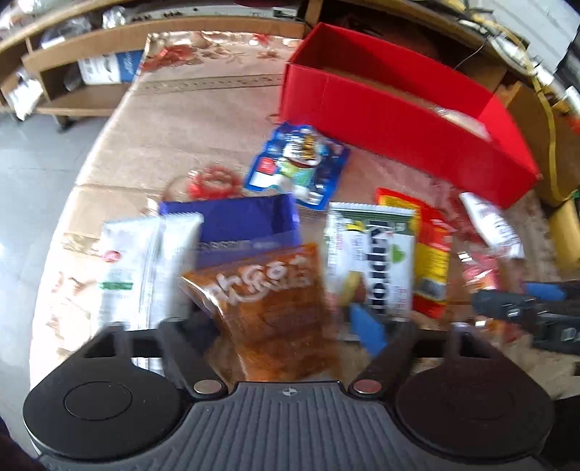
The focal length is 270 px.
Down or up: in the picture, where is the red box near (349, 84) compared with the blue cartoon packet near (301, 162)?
Up.
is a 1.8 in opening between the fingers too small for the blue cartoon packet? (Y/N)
Y.
